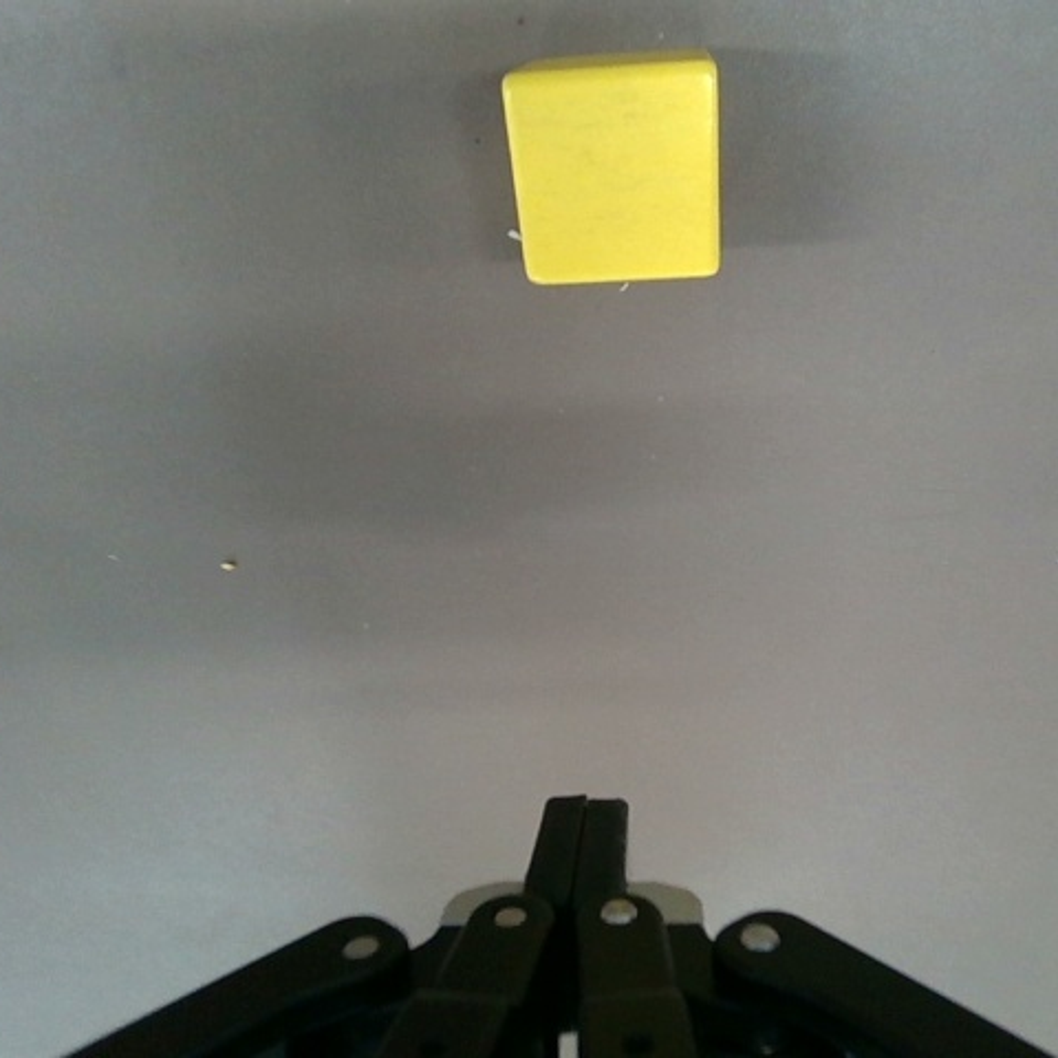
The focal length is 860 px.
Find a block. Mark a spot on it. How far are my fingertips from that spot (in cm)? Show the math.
Where the fingertips would meet: at (586, 843), depth ≈ 16.4 cm
Block: at (611, 170), depth ≈ 20.2 cm
Ahead = object depth - fingertip depth = 20.2 - 16.4 = 3.8 cm
Right of the fingertips ≈ 0.3 cm
Down from the fingertips ≈ -14.6 cm
Total distance = sqrt(ahead^2 + right^2 + down^2) = sqrt(3.8^2 + 0.3^2 + (-14.6)^2) = 15.1 cm
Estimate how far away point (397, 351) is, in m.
0.279
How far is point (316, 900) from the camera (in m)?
0.440
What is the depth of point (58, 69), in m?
0.239
